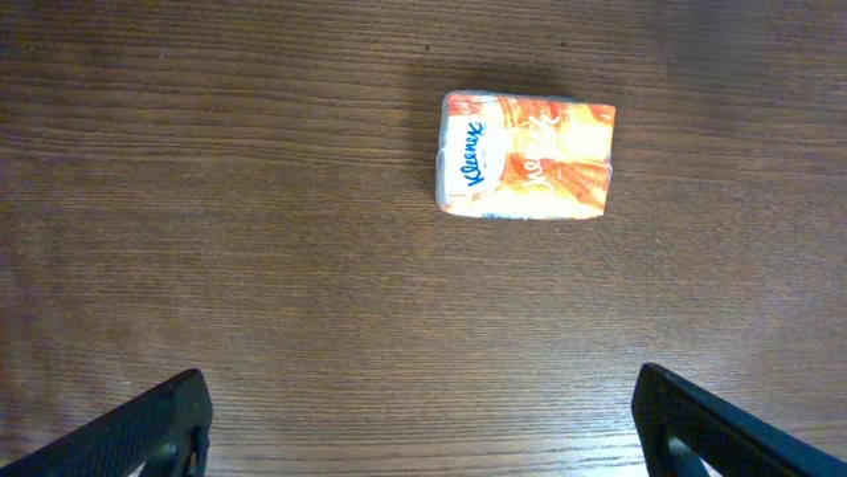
Query: How far must I translate sideways so my jaws align with the orange Kleenex tissue pack at pixel <528, 154>? In metres, please. Tell me briefly.
Result: Just about 0.046 metres to the right.
Query: How far vertically does the orange Kleenex tissue pack at pixel <528, 154> sit from the gripper's forward line, in the gripper's own frame? In metres, please. Tell me briefly.
Result: 0.023 metres up relative to the gripper axis.
Query: Along the tool's pointing axis, how far past the tip is the orange Kleenex tissue pack at pixel <528, 154>? In metres, please. Tell me briefly.
Result: 0.114 metres ahead.
